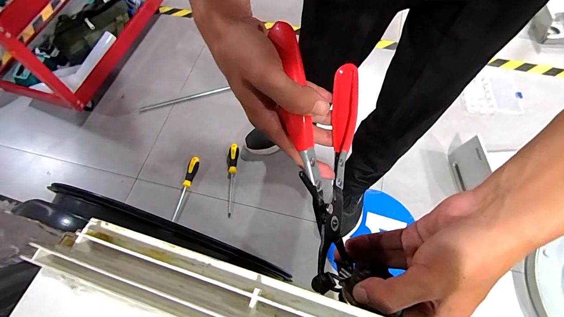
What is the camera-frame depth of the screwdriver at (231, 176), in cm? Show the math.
Edges: (237, 144), (228, 217)
Actual span across the view ~ 25.1 cm
Span in the image = sqrt((237 - 228)**2 + (217 - 144)**2) = 74 px
Focal length ~ 290 px
Distance = focal length * actual span / span in the image = 290 * 25.1 / 74 = 98.4 cm
